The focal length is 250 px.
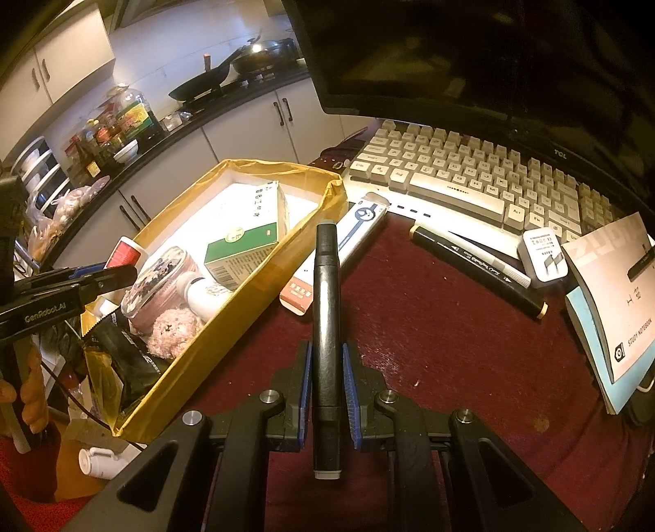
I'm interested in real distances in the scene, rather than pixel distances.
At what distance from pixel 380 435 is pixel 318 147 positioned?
1405mm

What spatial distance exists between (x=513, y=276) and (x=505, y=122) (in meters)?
0.196

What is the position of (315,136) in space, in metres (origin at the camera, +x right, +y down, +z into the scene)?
(-0.039, -0.776, 1.176)

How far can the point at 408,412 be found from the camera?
2.78 inches

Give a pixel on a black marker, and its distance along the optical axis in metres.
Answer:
(326, 327), 0.123 metres

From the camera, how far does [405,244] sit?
8.94 inches

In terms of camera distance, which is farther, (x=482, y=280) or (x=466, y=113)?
(x=466, y=113)

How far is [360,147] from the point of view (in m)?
0.349

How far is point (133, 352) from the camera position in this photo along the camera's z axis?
0.567 ft

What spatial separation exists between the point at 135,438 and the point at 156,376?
60 mm

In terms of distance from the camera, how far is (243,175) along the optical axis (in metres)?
0.339

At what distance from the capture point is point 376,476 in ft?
0.407

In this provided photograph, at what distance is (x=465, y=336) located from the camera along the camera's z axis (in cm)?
16.7

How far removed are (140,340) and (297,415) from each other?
211 millimetres

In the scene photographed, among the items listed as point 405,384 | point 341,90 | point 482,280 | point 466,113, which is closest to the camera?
point 405,384

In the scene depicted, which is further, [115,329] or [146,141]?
[146,141]

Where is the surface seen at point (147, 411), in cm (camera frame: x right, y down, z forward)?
(-13.3, 9.8, 13.8)

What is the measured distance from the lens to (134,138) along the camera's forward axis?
686mm
